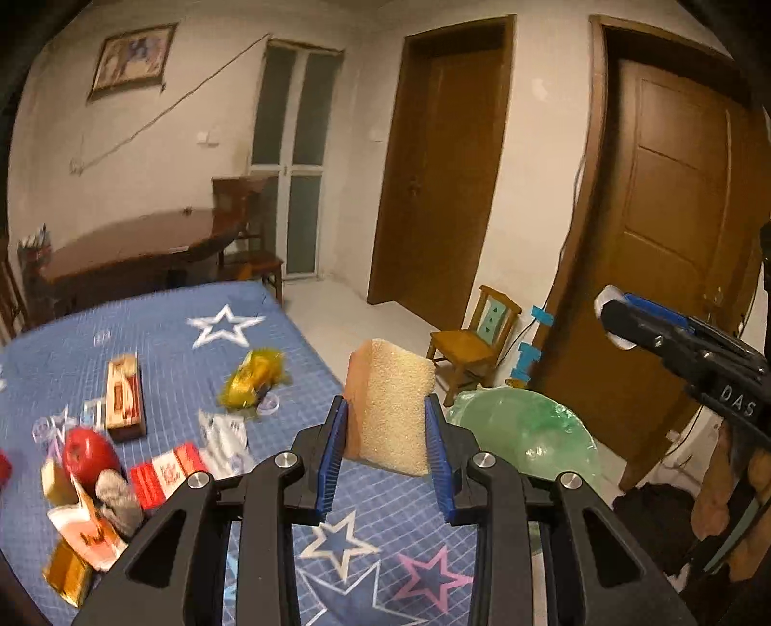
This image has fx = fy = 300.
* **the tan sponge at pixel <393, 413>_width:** 29 mm
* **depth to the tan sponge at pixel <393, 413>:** 104 mm
